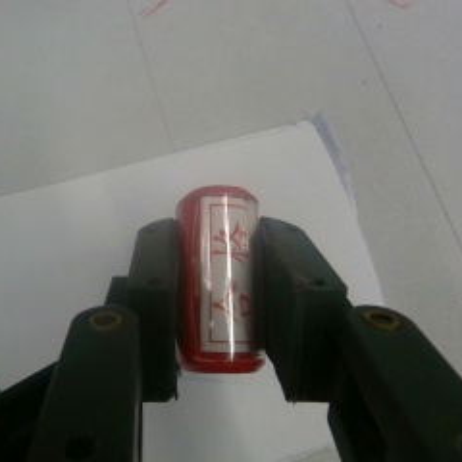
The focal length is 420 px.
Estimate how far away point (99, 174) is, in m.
0.149
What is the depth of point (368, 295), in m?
0.143
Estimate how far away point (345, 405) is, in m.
0.070
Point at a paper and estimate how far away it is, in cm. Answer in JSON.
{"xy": [20, 255], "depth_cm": 13.9}
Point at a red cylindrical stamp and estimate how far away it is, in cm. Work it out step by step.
Pixel: (216, 212)
Edges: (214, 187), (221, 372)
Apparent size = sqrt((221 - 214)**2 + (372 - 187)**2) = 185 px
Real size ~ 4.0 cm
Distance from the camera = focal length * real size / apparent size = 420 * 4.0 / 185 = 9.1 cm
